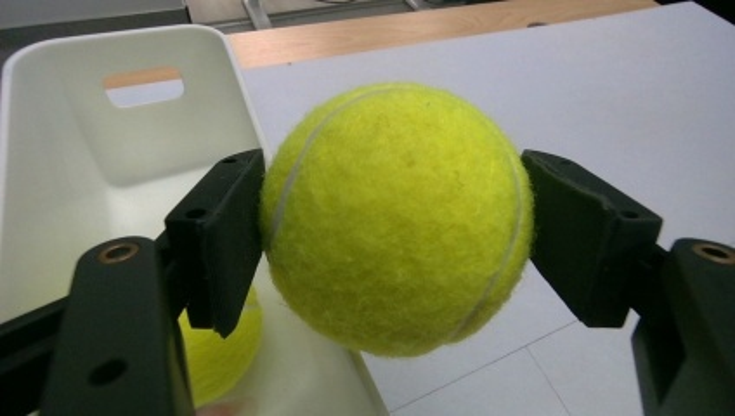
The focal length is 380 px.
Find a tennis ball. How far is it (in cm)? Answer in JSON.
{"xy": [396, 200], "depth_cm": 7.1}
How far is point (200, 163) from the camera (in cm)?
26.6
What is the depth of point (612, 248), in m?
0.075
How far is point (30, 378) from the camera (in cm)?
6.3
